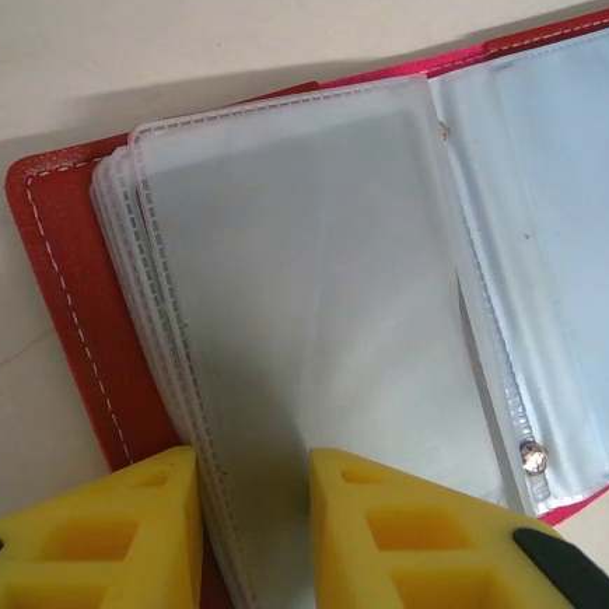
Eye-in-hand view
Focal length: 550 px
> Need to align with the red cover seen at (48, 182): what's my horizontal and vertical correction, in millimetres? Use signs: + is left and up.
[+34, +46]
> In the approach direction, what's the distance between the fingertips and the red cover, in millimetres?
18
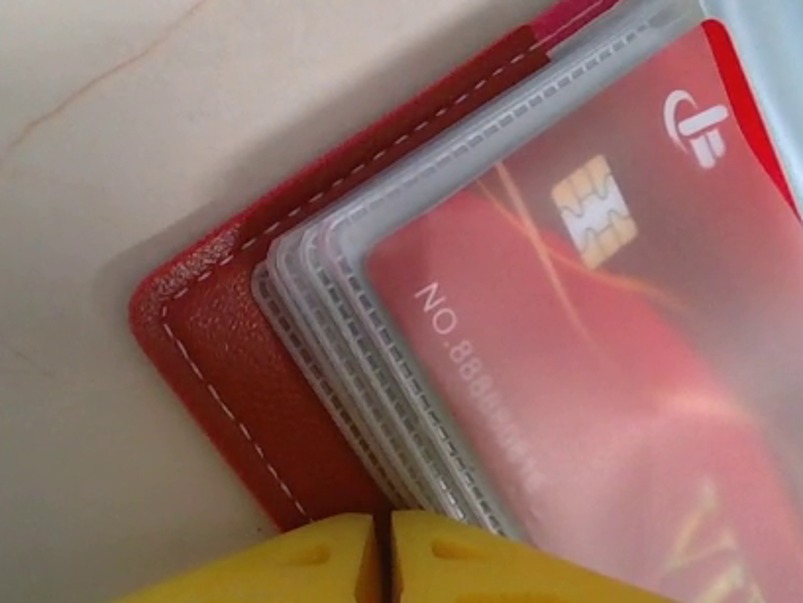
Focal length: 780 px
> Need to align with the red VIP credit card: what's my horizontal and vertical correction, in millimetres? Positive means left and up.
[-27, +29]
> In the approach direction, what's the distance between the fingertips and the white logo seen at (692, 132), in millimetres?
19
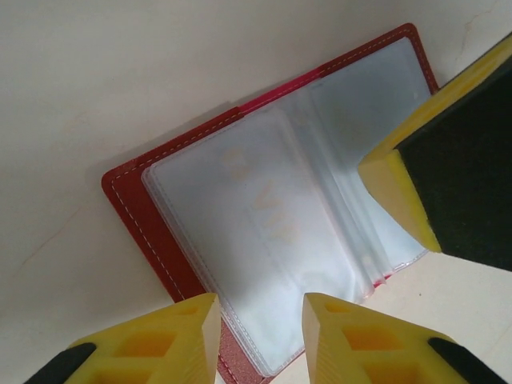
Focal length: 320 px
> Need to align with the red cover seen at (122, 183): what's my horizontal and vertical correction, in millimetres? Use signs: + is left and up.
[+51, +25]
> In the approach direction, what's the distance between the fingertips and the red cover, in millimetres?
34
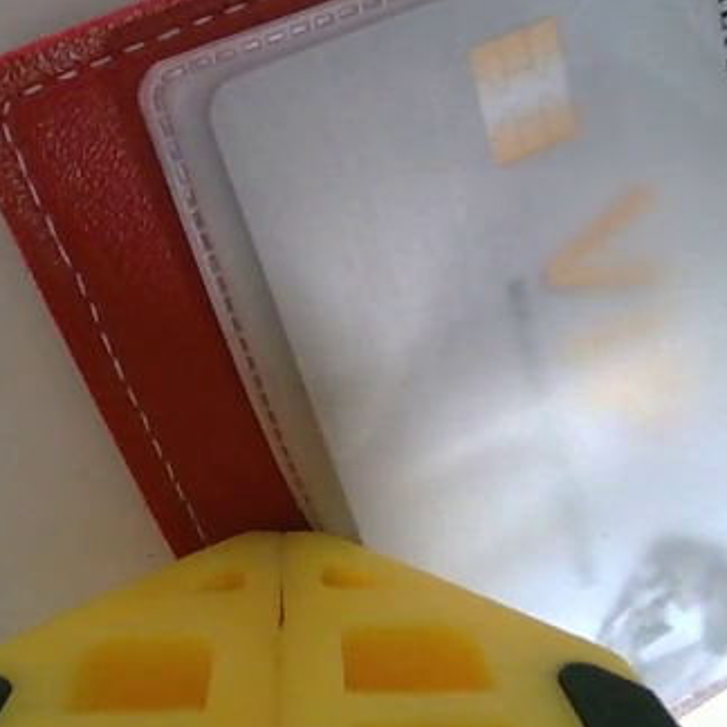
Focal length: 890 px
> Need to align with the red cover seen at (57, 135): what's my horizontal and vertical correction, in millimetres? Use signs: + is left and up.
[+19, +48]
